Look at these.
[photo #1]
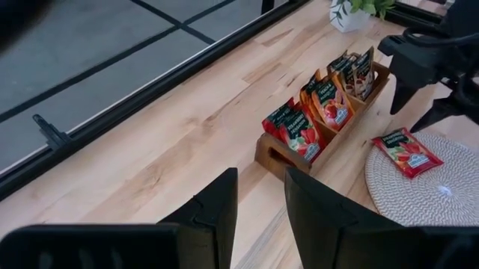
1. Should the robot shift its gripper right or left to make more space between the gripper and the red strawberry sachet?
Left
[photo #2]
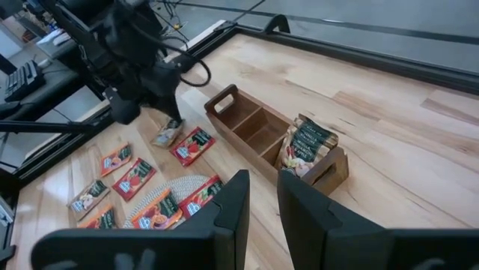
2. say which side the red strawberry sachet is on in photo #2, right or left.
Left
